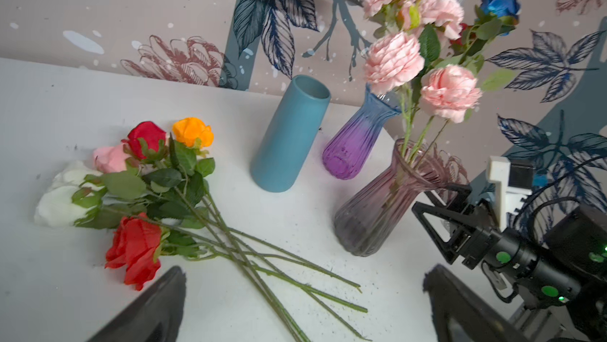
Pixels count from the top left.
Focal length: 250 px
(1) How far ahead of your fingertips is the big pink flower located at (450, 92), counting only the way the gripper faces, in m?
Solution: The big pink flower located at (450, 92) is 0.23 meters ahead.
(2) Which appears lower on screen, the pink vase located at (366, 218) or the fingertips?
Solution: In the picture, the fingertips appear lower than the pink vase located at (366, 218).
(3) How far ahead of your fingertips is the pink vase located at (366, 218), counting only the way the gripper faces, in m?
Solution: The pink vase located at (366, 218) is 0.27 meters ahead.
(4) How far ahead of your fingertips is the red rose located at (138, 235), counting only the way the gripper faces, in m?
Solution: The red rose located at (138, 235) is 0.16 meters ahead.
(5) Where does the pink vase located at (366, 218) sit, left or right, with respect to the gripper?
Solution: Confirmed: right.
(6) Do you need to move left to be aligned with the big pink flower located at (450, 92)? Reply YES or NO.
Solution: NO
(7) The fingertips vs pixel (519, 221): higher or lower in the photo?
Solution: In the photo, the fingertips appear lower than pixel (519, 221).
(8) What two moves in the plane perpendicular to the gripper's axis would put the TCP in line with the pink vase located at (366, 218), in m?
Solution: The in-plane displacement from the gripper axis to the pink vase located at (366, 218) amounts to 0.12 meters right and 0.24 meters down.
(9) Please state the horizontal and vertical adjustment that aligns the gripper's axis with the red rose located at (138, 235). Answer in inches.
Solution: To center the red rose located at (138, 235) on the tool axis, the gripper moves 8 inches left and 6 inches down.
